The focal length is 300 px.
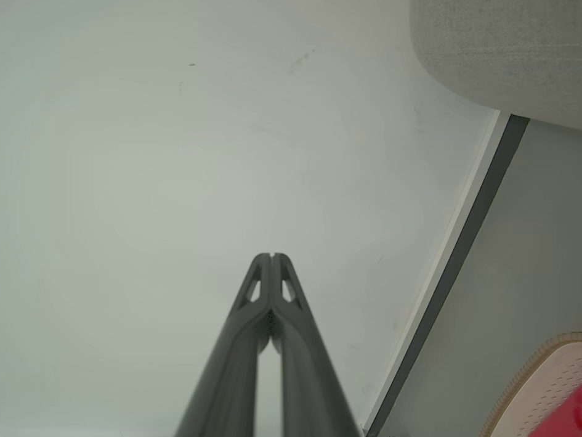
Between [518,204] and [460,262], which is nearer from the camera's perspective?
[518,204]

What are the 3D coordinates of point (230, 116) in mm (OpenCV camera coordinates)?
(-103, -170, 509)

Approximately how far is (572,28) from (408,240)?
504 millimetres

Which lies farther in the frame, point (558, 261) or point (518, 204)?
point (518, 204)

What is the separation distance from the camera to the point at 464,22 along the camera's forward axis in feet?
0.850

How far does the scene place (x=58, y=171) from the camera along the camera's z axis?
511 millimetres

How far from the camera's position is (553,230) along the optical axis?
1.649ft

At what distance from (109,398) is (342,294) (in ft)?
2.364

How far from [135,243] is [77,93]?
0.278 metres

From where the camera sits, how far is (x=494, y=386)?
1.876ft

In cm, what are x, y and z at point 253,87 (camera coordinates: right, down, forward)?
(-6.2, -21.0, 49.6)

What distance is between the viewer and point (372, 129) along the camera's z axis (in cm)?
54.2

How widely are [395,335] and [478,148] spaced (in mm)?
474

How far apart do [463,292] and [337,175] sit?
1.370 ft

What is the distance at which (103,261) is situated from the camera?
0.594 meters

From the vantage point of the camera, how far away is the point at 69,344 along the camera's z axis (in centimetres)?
67.4

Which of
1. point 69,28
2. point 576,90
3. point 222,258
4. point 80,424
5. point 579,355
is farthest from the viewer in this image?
point 80,424

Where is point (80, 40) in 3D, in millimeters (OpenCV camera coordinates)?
(-316, -268, 441)

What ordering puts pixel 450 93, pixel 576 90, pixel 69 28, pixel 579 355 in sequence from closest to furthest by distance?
1. pixel 576 90
2. pixel 579 355
3. pixel 69 28
4. pixel 450 93

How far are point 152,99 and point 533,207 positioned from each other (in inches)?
26.96

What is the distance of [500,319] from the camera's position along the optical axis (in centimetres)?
58.2

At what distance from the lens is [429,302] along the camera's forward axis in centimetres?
71.4
